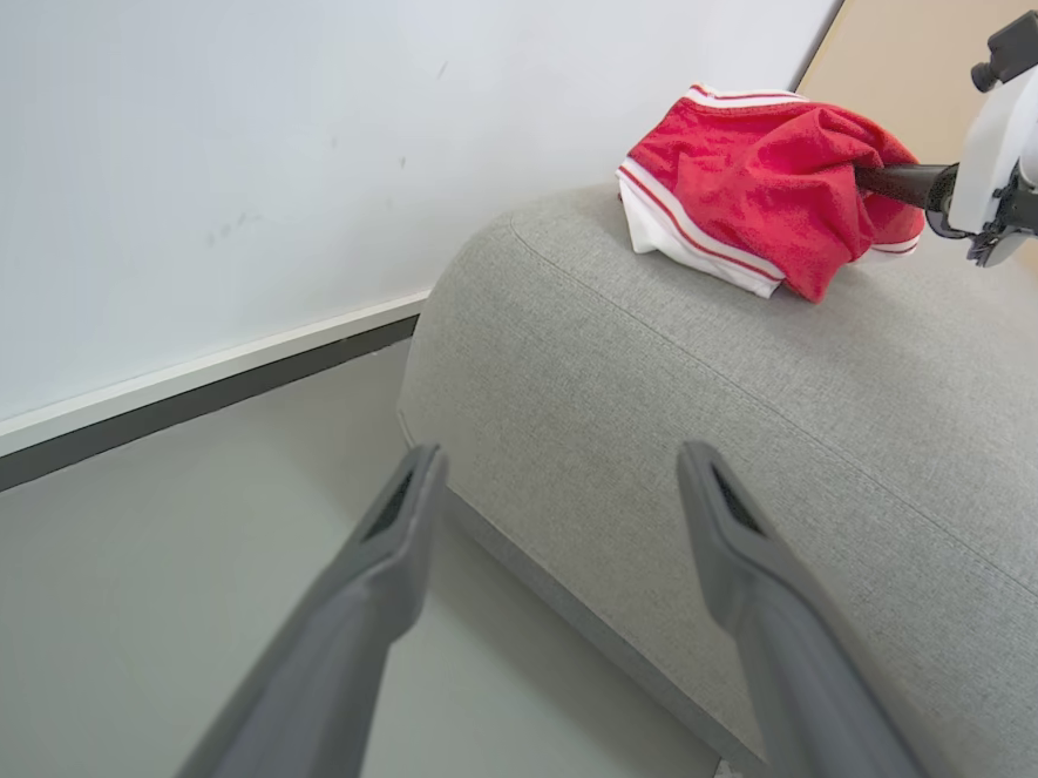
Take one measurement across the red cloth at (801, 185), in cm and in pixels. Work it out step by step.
Actual size ≈ 20.8 cm
Edge pixels: (675, 105), (904, 251)
Apparent size = √((904 − 675)² + (251 − 105)²) = 272 px
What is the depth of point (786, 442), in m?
0.352
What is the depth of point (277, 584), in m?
0.499
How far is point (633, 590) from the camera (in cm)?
42.2
